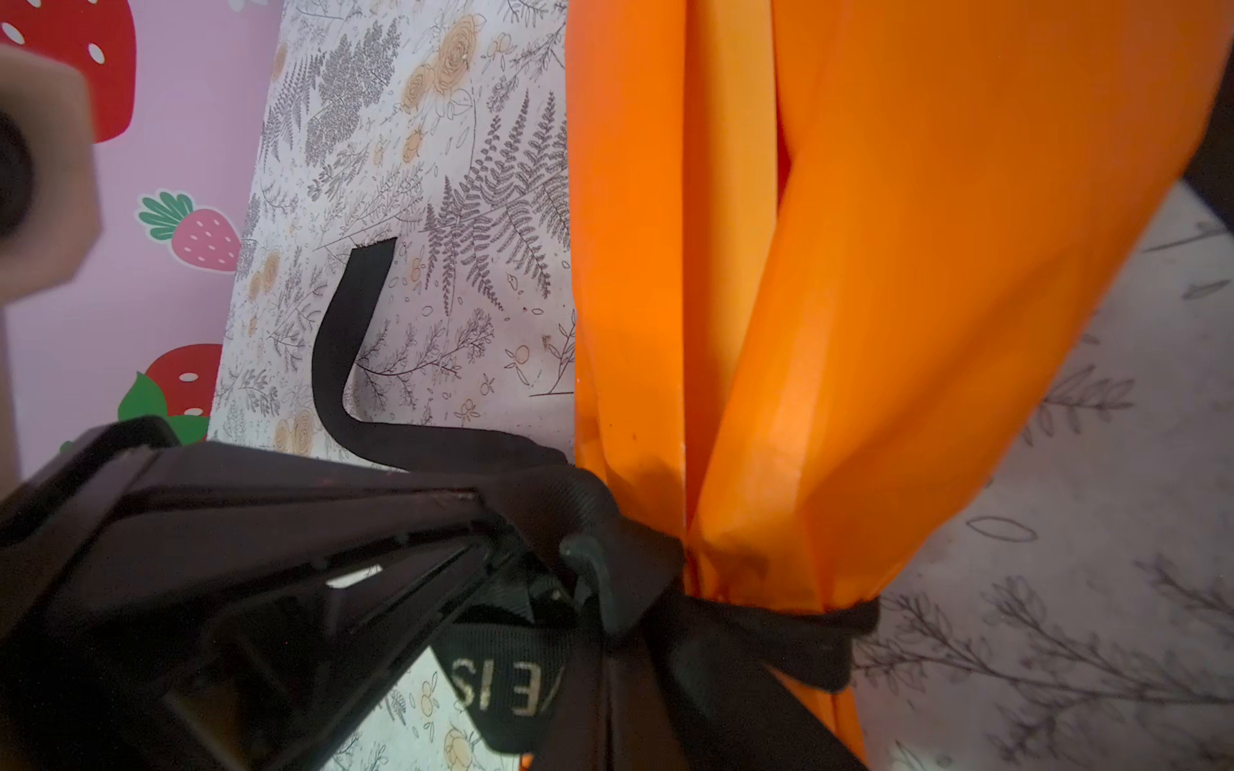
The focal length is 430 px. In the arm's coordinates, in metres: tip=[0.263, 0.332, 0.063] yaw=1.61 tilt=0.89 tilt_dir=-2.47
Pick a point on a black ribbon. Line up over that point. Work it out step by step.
Black ribbon: at (666, 694)
Where the gripper would land: (700, 578)
Error right in the picture ≈ 0.024 m, ignoring height (the point only appears left of the landing spot because of the viewpoint)
Error up in the picture ≈ -0.003 m
Picture right, in the arm's axes = (cos(yaw), sin(yaw)) = (cos(1.61), sin(1.61)) = (-0.039, 0.999)
Picture up, in the arm's axes = (-sin(yaw), cos(yaw)) = (-0.999, -0.039)
Move = error right × picture right + error up × picture up = 0.024 × (-0.039, 0.999) + (-0.003) × (-0.999, -0.039) = (0.002, 0.024) m
Goal = tip + move = (0.263, 0.332) + (0.002, 0.024) = (0.265, 0.356) m
Length of the move = √(0.002² + 0.024²) = 0.024 m
Lined up already (within 0.02 m)? 0.024 ≥ 0.02, so no
